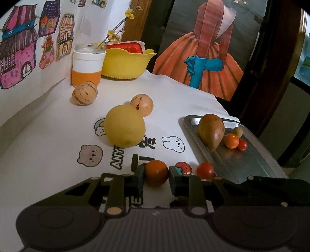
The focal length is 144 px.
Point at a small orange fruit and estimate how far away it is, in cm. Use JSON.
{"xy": [156, 173], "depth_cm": 13.7}
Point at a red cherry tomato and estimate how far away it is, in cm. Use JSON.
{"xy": [242, 145], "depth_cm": 26.2}
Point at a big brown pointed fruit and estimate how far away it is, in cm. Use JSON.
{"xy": [211, 131], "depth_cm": 23.2}
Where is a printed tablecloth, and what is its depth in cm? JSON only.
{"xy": [48, 135], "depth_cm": 16.7}
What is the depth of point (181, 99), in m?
0.42
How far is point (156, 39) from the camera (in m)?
0.65
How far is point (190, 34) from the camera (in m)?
0.64
